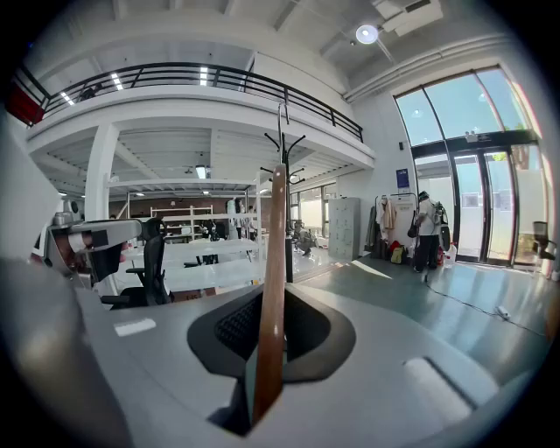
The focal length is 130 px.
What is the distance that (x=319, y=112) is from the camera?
2.294 m

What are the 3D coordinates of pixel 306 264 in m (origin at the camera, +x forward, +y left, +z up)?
(3.329, -0.710, -1.153)

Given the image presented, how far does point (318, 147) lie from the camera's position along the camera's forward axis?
211.6cm

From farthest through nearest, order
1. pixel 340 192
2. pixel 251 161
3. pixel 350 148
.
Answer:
pixel 340 192 > pixel 251 161 > pixel 350 148

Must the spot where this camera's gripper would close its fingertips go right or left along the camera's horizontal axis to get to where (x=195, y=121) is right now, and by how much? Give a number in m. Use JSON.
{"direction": "left", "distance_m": 1.024}

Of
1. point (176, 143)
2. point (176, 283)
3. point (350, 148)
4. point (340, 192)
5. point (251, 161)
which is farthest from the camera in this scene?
point (340, 192)

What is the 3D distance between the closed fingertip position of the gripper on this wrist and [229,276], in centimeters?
175.1

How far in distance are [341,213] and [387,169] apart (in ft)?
5.464

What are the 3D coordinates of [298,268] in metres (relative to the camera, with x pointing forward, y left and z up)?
(3.157, -0.478, -1.180)

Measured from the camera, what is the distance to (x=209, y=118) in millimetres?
1236

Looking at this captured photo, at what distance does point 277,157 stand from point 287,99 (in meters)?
1.315

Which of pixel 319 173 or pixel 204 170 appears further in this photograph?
pixel 319 173

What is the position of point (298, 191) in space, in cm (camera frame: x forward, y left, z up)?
(552.0, -82.0, 126.2)

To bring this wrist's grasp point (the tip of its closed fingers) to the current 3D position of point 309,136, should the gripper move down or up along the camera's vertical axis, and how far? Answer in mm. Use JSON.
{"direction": "up", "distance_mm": 1416}

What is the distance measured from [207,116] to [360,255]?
179.69 inches

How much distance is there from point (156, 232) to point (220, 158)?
2604mm

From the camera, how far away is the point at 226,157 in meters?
2.820

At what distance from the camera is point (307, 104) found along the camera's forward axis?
2.149m

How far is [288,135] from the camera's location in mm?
1760

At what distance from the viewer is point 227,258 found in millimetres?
3756

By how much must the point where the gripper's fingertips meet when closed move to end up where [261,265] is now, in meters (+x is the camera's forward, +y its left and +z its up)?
(1.685, 0.251, -0.577)

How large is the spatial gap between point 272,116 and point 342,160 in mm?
2420

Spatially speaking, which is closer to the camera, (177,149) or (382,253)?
(177,149)

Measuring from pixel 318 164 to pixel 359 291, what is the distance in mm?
3258

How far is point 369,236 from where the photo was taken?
9.696 ft

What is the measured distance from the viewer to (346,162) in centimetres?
329.2

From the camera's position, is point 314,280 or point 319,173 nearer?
point 314,280
